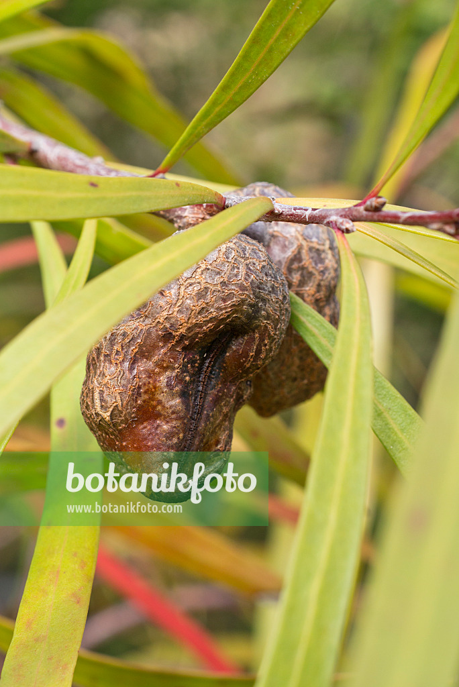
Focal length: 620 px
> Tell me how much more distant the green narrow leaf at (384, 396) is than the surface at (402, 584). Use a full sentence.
From the camera, the green narrow leaf at (384, 396) is more distant than the surface at (402, 584) by 25 millimeters.
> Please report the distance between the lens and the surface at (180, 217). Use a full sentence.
The surface at (180, 217) is at a depth of 85 millimeters.
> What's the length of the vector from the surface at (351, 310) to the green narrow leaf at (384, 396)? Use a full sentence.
The distance separating the surface at (351, 310) and the green narrow leaf at (384, 396) is roughly 12 millimeters.
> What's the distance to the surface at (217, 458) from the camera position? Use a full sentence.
In this image, the depth of the surface at (217, 458) is roughly 80 millimeters.
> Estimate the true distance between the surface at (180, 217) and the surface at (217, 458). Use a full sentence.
Taking depth into account, the surface at (180, 217) and the surface at (217, 458) are 33 millimeters apart.
